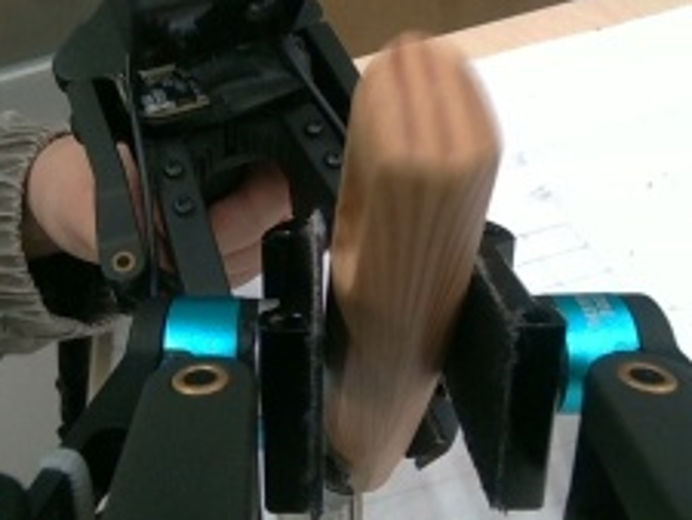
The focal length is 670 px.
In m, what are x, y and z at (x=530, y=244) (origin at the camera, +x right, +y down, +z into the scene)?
(0.093, -0.008, 0.343)

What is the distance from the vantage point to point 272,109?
0.174m

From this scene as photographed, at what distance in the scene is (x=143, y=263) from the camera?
0.510 feet

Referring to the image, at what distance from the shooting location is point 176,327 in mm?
78

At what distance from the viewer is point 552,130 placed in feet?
1.378

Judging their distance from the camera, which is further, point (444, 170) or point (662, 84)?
point (662, 84)

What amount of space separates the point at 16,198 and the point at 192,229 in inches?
5.93

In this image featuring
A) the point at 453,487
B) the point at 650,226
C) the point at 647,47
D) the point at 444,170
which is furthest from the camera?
the point at 647,47

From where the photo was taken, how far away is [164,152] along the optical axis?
16.7cm

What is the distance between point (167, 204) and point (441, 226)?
10.3cm

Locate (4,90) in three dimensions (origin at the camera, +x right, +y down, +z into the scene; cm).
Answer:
(-122.2, -60.5, 231.1)

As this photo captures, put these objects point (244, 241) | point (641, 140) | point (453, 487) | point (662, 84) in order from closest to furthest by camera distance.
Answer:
point (244, 241)
point (453, 487)
point (641, 140)
point (662, 84)

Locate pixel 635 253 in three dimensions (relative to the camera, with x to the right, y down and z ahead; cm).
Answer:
(13.8, -0.3, 32.6)

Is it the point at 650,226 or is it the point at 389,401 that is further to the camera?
the point at 650,226

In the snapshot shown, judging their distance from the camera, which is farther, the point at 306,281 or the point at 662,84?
the point at 662,84

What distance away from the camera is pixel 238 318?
0.079 meters

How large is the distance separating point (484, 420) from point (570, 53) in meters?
0.469

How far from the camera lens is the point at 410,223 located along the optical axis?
0.250ft

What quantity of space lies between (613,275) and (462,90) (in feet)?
0.884

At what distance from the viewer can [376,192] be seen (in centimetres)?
7.5

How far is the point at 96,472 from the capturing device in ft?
0.228

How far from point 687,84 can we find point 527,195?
0.154 m
